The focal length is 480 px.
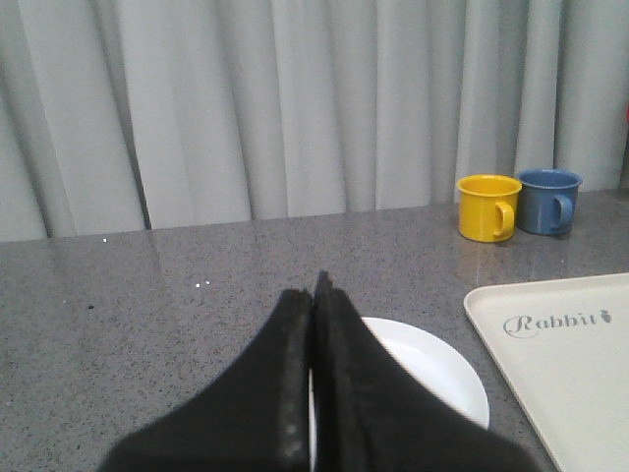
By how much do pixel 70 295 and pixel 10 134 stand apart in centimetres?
26.7

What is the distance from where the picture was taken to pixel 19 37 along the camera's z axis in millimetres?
640

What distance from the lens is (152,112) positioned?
0.666 m

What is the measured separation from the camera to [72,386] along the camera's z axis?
42.2cm

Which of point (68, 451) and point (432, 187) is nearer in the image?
point (68, 451)

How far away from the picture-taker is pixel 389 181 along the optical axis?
73.4 cm

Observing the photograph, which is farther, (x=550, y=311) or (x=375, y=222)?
(x=375, y=222)

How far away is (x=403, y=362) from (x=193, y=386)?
180 mm

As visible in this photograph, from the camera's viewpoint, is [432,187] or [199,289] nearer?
[199,289]

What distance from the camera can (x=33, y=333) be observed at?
19.74 inches

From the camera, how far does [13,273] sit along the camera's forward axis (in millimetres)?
635

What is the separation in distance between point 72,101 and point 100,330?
0.334 m

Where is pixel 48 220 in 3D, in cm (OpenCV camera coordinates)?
(-40.4, 1.0, 73.6)

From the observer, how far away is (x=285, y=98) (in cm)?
67.0

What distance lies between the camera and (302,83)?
26.22 inches

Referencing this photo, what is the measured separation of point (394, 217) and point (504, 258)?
181mm

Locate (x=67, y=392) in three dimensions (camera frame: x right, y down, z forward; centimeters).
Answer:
(-21.2, 15.3, 41.6)

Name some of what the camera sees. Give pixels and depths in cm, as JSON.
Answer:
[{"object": "plate", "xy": [432, 363], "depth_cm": 40.4}]
